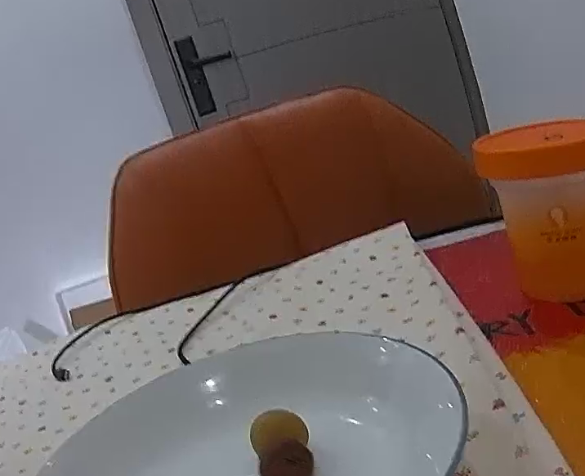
Q: depth from camera for the orange-lidded jar @ <556, 208>
Measure in m.
A: 0.36
Q: For this photo, is the surface at <350, 410> or the surface at <515, 110> closer to the camera?
A: surface at <350, 410>
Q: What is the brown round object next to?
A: It is next to a yellow-green round object.
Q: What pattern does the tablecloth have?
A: It is cream with small, scattered multicoloured marks.
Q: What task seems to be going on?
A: It may be picking up or placing small round items on a dish, though no gripper is visible.
